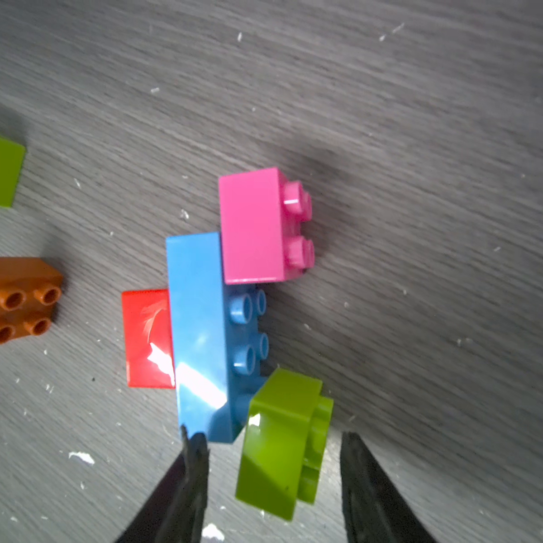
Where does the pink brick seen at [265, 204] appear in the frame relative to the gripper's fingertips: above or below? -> Above.
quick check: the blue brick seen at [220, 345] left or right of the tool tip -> Left.
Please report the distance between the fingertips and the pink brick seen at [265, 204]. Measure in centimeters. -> Approx. 7.0 cm.
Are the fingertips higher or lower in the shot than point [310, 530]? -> Higher.
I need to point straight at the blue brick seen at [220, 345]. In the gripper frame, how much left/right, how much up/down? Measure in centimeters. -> Left 2.0 cm, up 2.9 cm.
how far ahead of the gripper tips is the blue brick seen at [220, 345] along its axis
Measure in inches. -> Approx. 0.4 in.
